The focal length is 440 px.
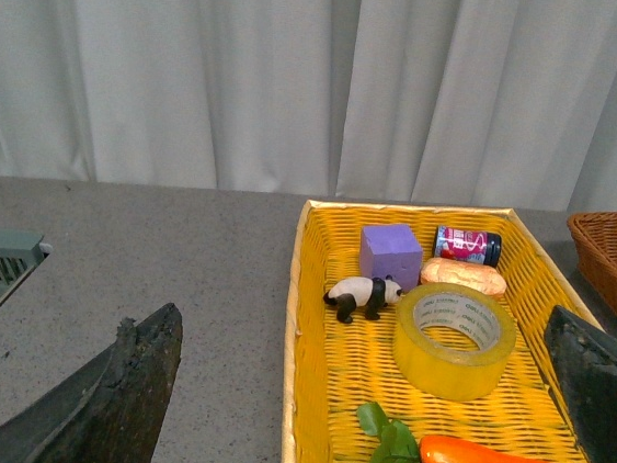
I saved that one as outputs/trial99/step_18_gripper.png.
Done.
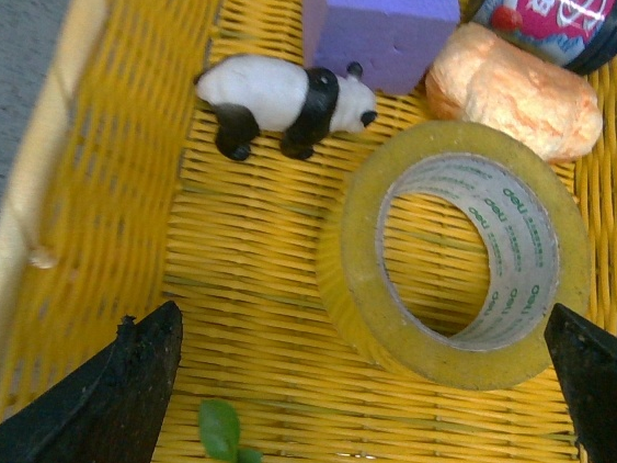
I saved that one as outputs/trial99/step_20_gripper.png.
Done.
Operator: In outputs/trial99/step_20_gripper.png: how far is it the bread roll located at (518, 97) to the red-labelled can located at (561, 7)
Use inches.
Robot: roughly 2.8 inches
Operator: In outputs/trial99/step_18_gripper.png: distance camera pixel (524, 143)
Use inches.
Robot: roughly 26.4 inches
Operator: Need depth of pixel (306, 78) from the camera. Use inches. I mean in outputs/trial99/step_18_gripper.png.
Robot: roughly 24.6 inches
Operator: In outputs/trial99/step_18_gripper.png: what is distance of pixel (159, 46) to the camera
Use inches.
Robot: roughly 24.2 inches
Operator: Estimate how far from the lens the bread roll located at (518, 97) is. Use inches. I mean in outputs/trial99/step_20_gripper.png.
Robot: roughly 7.7 inches
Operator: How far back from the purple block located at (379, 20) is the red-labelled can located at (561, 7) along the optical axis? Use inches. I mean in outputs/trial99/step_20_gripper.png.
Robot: roughly 1.7 inches
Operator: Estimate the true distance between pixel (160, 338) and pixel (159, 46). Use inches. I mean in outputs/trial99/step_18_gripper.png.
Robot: roughly 24.5 inches
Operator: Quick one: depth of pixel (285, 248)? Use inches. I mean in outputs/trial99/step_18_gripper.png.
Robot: roughly 23.7 inches
